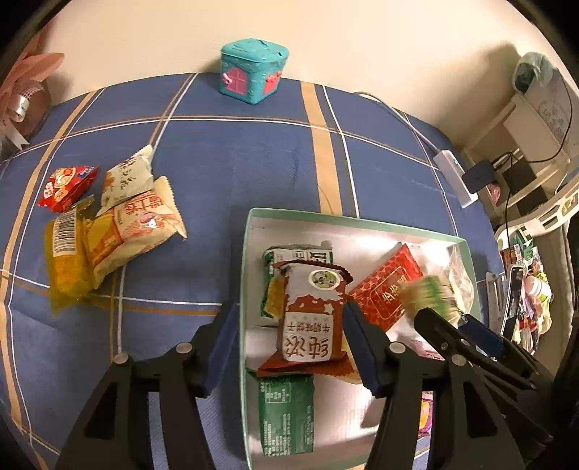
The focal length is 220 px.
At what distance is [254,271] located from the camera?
181 millimetres

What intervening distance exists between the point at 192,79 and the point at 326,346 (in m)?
0.42

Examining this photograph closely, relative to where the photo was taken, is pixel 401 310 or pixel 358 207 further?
pixel 358 207

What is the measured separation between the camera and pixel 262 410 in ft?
0.42

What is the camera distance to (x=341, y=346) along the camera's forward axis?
0.13 meters

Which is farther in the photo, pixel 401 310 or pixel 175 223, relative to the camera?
pixel 401 310

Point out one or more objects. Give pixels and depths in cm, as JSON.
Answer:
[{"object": "green-rimmed white box", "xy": [355, 221], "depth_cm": 20.1}, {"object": "brown-and-white biscuit pack", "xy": [311, 315], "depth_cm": 13.5}, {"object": "teal toy house", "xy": [253, 72], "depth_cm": 21.9}]

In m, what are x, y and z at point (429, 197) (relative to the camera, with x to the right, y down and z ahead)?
(0.221, -0.080, 0.291)

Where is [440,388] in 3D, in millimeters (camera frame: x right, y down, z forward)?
(58, 53, 57)

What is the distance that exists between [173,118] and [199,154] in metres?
0.09

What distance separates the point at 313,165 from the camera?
9.69 inches

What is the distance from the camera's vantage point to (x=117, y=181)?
15.8 cm

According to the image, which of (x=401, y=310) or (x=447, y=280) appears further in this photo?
(x=401, y=310)

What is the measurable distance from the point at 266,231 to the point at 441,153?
37.6cm

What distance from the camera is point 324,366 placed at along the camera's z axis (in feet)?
0.42

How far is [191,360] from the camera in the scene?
70 millimetres

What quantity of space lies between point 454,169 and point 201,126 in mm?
426

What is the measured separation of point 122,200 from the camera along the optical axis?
15.0 cm
